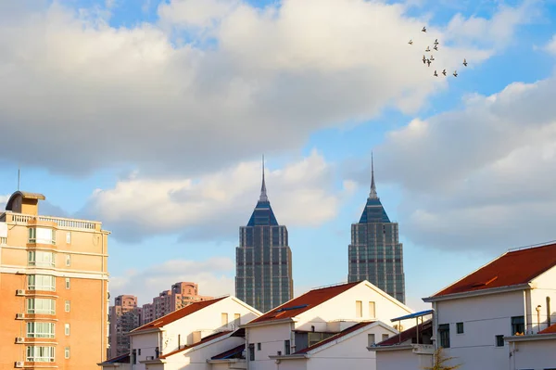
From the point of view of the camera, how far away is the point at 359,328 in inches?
2911

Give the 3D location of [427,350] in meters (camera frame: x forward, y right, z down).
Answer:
(60.00, 9.98, 11.06)

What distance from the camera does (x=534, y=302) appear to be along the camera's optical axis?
178 feet

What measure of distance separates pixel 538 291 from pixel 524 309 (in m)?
1.42

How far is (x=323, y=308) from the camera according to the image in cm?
7762

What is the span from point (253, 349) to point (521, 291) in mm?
31383

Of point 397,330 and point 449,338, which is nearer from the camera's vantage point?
point 449,338

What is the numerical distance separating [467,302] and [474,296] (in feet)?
3.00

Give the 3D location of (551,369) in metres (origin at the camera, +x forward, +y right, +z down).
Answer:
(50.75, 15.45, 10.40)

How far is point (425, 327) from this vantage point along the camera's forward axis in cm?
6569

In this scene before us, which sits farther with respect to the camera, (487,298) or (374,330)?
(374,330)

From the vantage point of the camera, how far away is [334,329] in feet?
252

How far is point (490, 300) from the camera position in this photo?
56.8 meters

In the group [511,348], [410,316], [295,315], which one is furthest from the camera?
[295,315]

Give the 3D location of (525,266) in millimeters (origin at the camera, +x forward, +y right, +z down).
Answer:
(58250, 16048, 5279)

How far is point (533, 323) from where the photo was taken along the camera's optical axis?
5391 centimetres

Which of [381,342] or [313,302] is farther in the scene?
[313,302]

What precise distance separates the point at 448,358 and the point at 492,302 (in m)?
5.07

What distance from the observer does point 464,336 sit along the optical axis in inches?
2286

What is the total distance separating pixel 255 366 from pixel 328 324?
24.9 feet

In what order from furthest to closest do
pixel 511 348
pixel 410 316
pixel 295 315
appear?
pixel 295 315, pixel 410 316, pixel 511 348

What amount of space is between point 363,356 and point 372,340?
1.64 m

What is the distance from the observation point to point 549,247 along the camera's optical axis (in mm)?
60281
